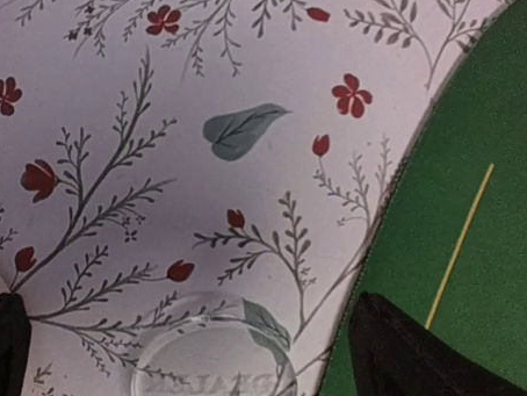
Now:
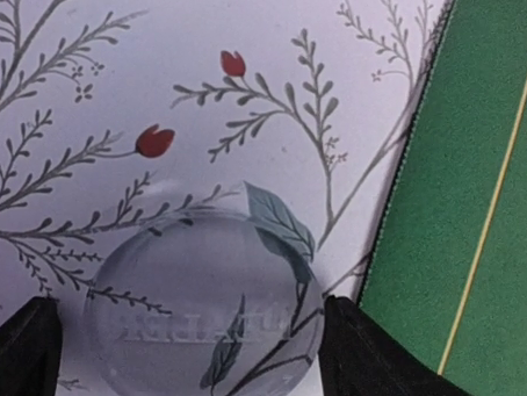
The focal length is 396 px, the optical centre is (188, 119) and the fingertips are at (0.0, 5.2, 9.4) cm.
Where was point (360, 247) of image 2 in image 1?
[324, 342]
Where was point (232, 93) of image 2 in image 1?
[235, 239]
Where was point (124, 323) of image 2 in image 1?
[157, 389]
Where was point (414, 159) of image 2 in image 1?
[367, 281]
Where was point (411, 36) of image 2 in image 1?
[371, 189]
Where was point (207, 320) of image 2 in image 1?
[214, 389]
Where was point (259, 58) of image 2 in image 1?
[254, 214]
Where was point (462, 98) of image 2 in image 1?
[411, 231]
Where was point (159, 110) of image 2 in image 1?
[184, 250]
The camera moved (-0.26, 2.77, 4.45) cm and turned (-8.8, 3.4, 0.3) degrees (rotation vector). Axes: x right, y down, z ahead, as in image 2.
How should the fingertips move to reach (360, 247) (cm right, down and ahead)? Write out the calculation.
Same point in image 1: (324, 342)
Lens distortion: too large to triangulate
Depth ≈ 9.5 cm
Right of the camera ≈ 4.6 cm
Down from the camera ≈ 3.4 cm
From the fingertips = (right, down, depth) − fingertips = (4.6, 3.4, 9.5) − (0.0, 5.2, 9.4) = (4.6, -1.8, 0.1) cm
Would the fingertips close on that exact spot? maybe
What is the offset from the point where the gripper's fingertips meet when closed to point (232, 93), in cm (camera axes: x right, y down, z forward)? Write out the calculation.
Same point in image 1: (235, 239)
Lens distortion: small
Without the rotation = (235, 239) rotated by (8.8, -3.4, -0.3) degrees = (211, 174)
Disparity in y = 174 − 93 = 81 px
Pixels from centre = 174 − 119 = 55 px
Depth = (focal length × move down − pixels from centre × move ahead) / disparity = (396 × 2.77 − 55 × 4.45) / 81 = (1096.92 − 244.75) / 81 = 852.17 / 81 = 10.5 cm
Right of the camera = (x − centre x) × depth / focal length = (232 − 188) × 10.5 / 396 = 1.2 cm
Down from the camera = (y − centre y) × depth / focal length = (93 − 119) × 10.5 / 396 = -0.7 cm
From the fingertips = (right, down, depth) − fingertips = (1.2, -0.7, 10.5) − (0.0, 5.2, 9.4) = (1.2, -5.9, 1.1) cm
Would the fingertips close on that exact spot? no
